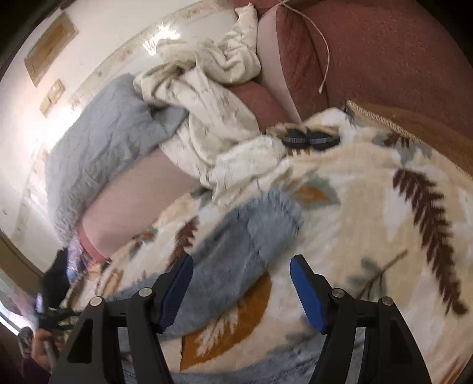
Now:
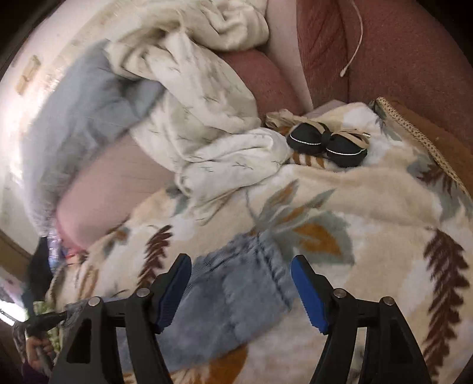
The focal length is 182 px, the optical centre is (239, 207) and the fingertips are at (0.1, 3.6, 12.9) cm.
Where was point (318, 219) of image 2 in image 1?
[309, 183]
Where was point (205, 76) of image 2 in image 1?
[219, 102]
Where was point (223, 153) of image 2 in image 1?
[237, 153]
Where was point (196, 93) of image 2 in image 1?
[215, 114]
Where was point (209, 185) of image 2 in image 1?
[229, 177]
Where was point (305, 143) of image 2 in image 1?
[295, 140]
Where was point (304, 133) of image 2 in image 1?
[293, 135]
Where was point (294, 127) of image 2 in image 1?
[286, 132]
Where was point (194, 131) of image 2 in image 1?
[212, 145]
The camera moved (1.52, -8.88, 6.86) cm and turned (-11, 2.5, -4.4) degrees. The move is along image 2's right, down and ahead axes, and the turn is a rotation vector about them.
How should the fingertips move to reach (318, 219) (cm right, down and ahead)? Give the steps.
Match in image 1: (309, 183)
Lens distortion: small
With the camera's turn undone = (309, 183) rotated by (11, -2.5, 4.4) degrees = (306, 152)
Disparity in y = 152 - 219 = -67 px
Pixels from centre = 152 - 207 = -55 px
Depth = (focal length · move down - pixels from centre · move ahead) / disparity = (182 · (-8.88) - (-55) · 6.86) / (-67) = (-1616.16 - (-377.3)) / (-67) = -1238.86 / (-67) = 18.5 cm
Right of the camera ≈ 8.6 cm
Down from the camera ≈ 1.3 cm
Offset = (right, down, depth) - fingertips = (8.6, 1.3, 18.5) - (0.1, 3.6, 12.9) = (8.5, -2.3, 5.6) cm
If I closed now, would that point be between the fingertips? no
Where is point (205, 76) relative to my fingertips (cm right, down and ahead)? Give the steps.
Match in image 1: (219, 102)
Lens distortion: too large to triangulate
Depth ≈ 20.5 cm
Right of the camera ≈ -4.9 cm
Down from the camera ≈ -18.7 cm
Offset = (right, down, depth) - fingertips = (-4.9, -18.7, 20.5) - (0.1, 3.6, 12.9) = (-5.0, -22.3, 7.6) cm
If I closed now, would that point be between the fingertips? no
